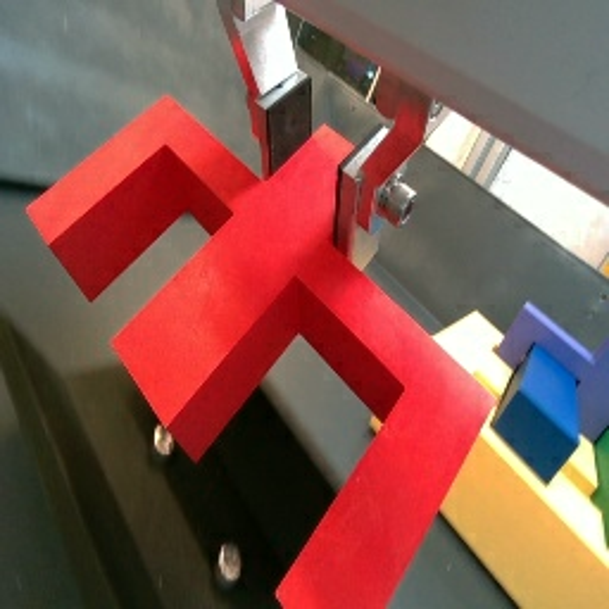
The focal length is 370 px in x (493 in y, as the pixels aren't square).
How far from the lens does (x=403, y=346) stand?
0.109m

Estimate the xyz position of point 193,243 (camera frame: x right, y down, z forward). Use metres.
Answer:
(-0.093, -0.041, 0.333)

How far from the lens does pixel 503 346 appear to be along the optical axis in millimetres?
350

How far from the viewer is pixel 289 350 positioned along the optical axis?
0.959 feet

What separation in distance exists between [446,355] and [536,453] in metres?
0.161

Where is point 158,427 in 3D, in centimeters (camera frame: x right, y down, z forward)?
(-6.3, 4.2, 16.8)

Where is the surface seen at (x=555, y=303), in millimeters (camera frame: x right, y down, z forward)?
(321, -1, 458)

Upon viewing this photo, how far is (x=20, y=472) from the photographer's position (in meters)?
0.141

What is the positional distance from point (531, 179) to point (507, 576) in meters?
1.547

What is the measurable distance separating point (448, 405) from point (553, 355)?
0.293 m

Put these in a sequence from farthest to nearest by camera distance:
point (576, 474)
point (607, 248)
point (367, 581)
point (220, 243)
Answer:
1. point (607, 248)
2. point (576, 474)
3. point (220, 243)
4. point (367, 581)

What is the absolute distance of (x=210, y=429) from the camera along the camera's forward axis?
122 mm

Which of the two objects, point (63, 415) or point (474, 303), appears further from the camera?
point (474, 303)

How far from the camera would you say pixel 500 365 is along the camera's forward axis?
1.109ft

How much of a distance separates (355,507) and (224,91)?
41.3cm

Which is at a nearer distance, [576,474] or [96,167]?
[96,167]

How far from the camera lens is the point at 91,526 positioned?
10.8 cm

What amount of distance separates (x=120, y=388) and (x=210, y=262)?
92 mm

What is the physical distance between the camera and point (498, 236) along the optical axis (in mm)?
491

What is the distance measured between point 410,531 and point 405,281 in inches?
19.13

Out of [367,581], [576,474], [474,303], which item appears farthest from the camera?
[474,303]

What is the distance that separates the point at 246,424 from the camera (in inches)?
6.81

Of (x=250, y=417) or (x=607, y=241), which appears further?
(x=607, y=241)
